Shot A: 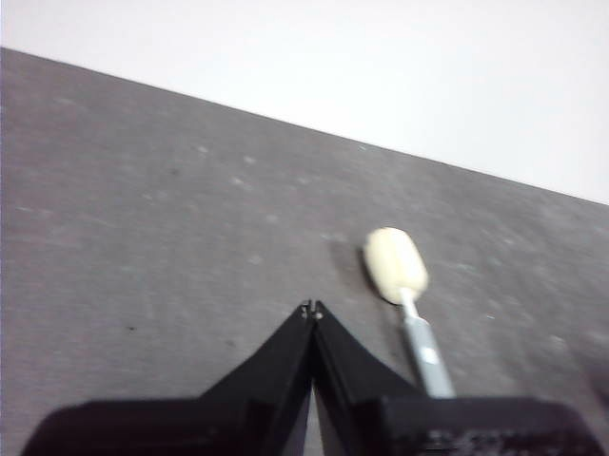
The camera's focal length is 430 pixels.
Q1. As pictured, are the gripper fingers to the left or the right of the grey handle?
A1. left

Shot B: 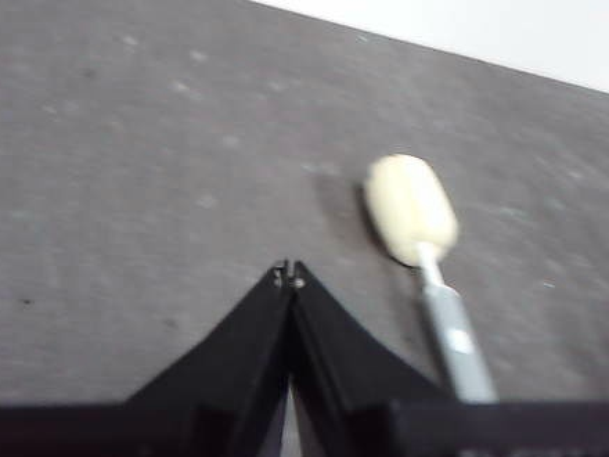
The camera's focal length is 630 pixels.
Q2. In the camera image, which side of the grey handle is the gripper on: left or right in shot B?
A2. left

